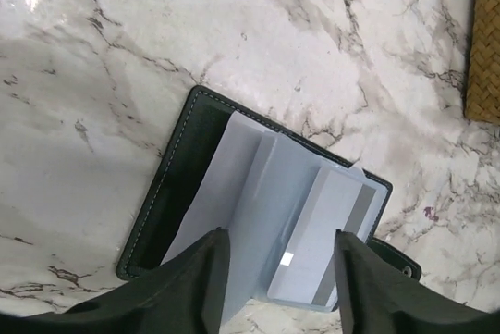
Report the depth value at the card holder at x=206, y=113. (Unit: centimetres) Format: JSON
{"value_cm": 17.9}

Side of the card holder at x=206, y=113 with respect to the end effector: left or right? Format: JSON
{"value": "left"}

